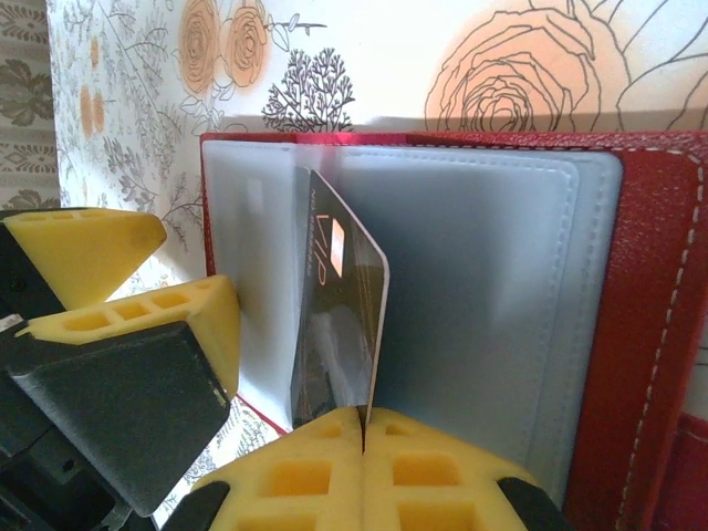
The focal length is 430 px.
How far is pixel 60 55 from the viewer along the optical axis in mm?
380

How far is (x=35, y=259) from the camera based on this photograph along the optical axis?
18.4cm

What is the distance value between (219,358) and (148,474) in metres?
0.04

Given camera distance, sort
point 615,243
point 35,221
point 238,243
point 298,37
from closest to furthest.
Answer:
1. point 615,243
2. point 298,37
3. point 238,243
4. point 35,221

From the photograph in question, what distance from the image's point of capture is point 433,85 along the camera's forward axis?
9.4 centimetres

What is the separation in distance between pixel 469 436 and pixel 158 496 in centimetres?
9.0

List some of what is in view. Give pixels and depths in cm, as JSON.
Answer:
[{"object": "black credit card", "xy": [337, 321], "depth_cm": 10.2}, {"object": "red card holder", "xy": [652, 277], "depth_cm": 6.3}]

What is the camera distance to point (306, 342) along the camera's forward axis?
0.12 metres

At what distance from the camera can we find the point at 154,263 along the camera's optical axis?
0.821 ft

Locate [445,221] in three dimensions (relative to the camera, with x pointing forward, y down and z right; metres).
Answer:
(0.087, -0.009, 0.018)

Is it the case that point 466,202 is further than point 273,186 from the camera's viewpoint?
No

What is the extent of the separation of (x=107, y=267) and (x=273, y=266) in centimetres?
11.5

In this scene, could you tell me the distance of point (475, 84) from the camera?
86mm

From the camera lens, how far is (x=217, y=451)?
21.1cm

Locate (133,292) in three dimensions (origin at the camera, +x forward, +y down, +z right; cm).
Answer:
(28.8, 1.8, -15.0)

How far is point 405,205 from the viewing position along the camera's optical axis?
94mm

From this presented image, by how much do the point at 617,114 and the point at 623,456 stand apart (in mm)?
55

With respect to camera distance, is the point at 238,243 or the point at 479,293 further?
the point at 238,243
